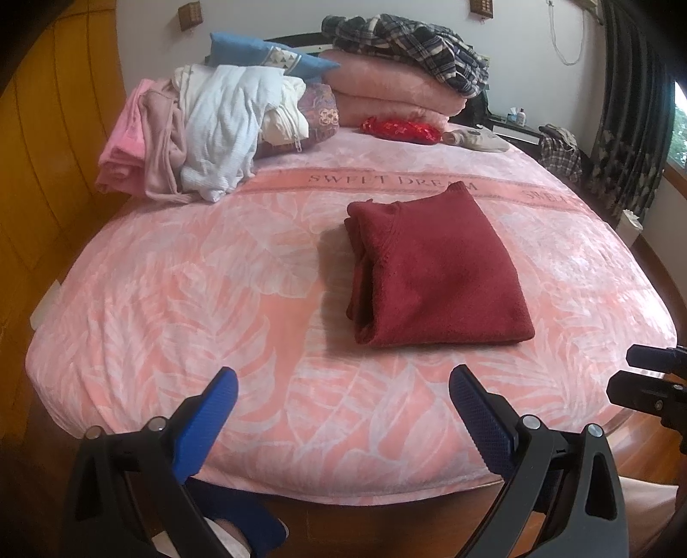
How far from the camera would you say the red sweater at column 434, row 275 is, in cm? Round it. Around 31 cm.
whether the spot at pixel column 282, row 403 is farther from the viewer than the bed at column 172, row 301 nope
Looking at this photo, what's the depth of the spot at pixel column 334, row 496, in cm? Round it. About 22 cm.
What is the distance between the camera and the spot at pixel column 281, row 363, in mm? Its depth is about 287 mm.
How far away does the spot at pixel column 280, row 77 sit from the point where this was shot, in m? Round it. The depth is 0.54 m.
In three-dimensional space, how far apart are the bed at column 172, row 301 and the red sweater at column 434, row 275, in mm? Estimated: 386 mm.
